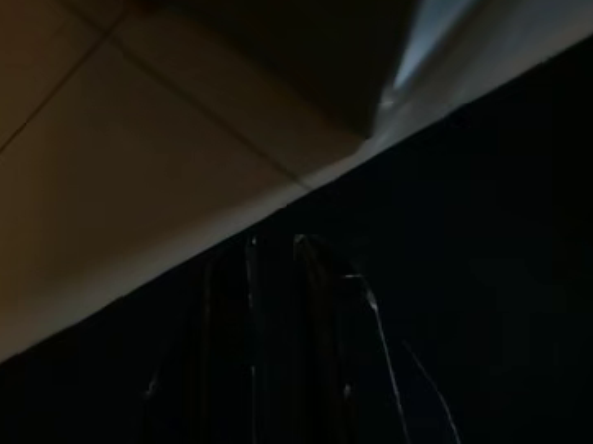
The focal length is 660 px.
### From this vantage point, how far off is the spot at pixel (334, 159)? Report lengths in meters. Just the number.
0.792

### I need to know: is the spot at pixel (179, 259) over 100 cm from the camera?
No

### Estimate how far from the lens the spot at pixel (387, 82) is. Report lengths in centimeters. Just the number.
58.8

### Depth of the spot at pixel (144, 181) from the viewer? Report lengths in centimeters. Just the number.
79.6

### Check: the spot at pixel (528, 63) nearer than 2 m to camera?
Yes

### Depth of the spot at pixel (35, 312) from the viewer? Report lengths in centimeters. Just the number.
76.7

